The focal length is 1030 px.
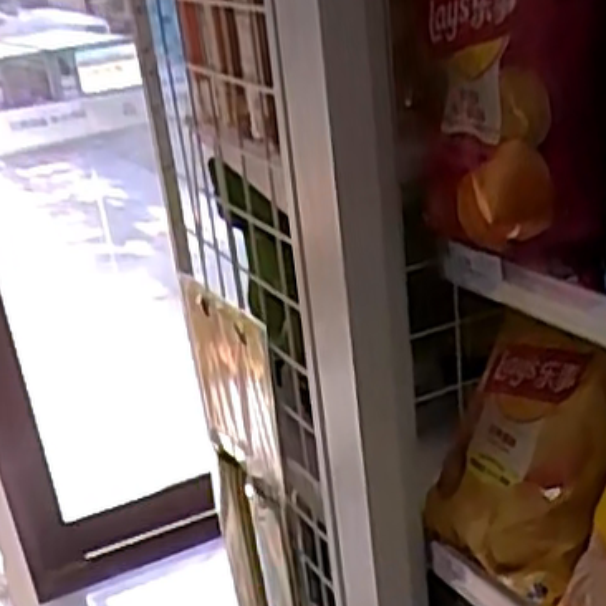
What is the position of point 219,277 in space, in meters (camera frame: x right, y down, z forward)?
(-0.071, -0.021, 0.919)

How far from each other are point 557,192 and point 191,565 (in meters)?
2.212

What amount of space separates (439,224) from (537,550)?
0.723 feet

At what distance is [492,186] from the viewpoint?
563 millimetres

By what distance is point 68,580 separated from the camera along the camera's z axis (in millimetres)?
2714

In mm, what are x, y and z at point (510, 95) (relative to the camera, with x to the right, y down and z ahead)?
(108, -106, 546)

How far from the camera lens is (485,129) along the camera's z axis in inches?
22.90

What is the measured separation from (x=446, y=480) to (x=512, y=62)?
32.6cm

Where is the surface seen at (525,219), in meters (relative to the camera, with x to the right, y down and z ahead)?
(0.120, -0.045, 0.558)

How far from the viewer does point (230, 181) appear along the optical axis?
86.6 cm

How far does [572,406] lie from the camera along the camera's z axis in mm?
646

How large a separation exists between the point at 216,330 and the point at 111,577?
73.65 inches

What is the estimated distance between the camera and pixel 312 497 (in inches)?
33.59

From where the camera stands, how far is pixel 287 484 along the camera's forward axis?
2.983 feet

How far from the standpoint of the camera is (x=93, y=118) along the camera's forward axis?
2.551 meters

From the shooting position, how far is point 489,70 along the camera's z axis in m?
0.554

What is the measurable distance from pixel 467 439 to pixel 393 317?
106 millimetres

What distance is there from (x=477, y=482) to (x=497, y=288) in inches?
6.41
